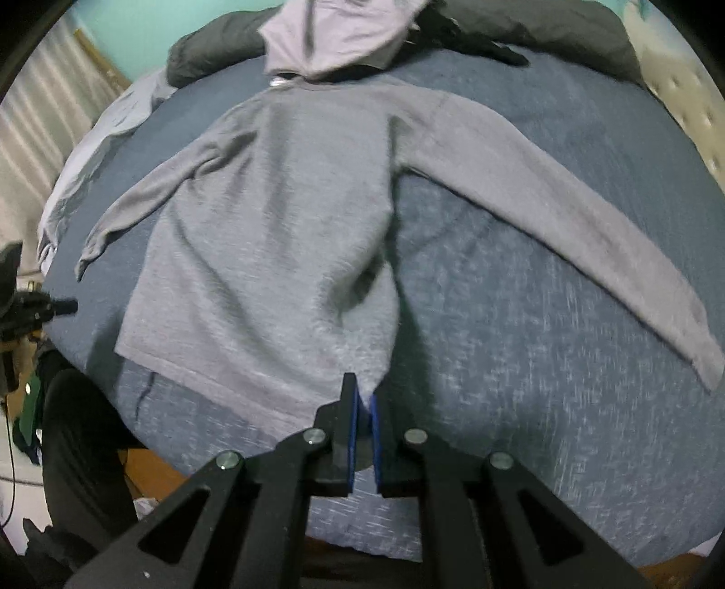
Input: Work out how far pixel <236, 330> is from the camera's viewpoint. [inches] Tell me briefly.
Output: From where the picture was taken, pixel <236, 330> is about 9.2 inches away.
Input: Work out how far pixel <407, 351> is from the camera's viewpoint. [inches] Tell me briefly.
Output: From where the picture was taken, pixel <407, 351> is about 8.4 inches away.
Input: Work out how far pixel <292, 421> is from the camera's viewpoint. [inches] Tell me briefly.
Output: From where the picture was taken, pixel <292, 421> is about 8.1 inches away.
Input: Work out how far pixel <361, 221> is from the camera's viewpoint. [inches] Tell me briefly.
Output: From where the picture was taken, pixel <361, 221> is about 10.2 inches away.
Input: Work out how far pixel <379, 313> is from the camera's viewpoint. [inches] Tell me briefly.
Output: From where the picture was taken, pixel <379, 313> is about 8.7 inches away.
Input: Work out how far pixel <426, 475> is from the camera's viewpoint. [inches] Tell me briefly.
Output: From where the picture was taken, pixel <426, 475> is about 2.5 inches away.
